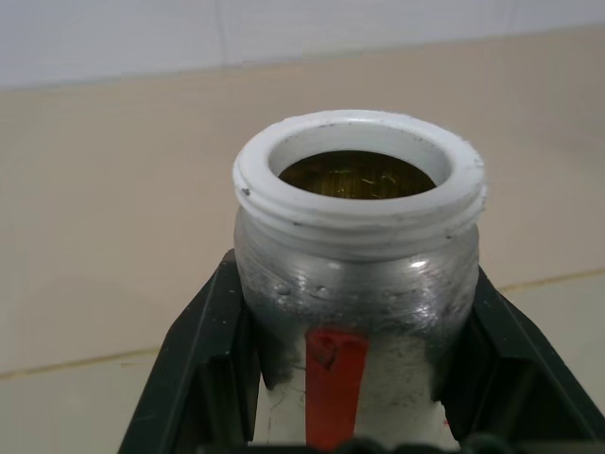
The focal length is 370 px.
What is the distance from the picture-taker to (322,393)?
0.065 m

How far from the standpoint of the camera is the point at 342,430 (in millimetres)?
71

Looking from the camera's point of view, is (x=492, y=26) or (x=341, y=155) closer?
(x=341, y=155)

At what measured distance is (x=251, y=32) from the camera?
0.443 meters

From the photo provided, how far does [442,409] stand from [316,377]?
32 millimetres

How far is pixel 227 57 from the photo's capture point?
461mm

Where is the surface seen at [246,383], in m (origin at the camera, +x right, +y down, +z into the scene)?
(-0.010, 0.026, 0.064)

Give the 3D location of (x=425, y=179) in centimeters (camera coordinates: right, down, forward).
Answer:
(2.2, -0.9, 6.8)

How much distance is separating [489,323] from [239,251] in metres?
0.045

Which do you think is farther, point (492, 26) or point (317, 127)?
point (492, 26)

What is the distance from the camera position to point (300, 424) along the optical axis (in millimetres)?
73

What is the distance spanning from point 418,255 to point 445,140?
0.076 feet

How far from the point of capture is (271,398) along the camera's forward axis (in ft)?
0.247

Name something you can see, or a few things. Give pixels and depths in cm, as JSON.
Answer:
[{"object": "jar", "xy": [353, 312], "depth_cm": 5.6}]

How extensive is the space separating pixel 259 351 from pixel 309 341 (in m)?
0.016

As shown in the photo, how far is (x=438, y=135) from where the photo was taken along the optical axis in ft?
0.216

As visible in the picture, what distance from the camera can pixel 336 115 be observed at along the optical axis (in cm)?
7.0

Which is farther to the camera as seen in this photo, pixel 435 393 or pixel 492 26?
pixel 492 26
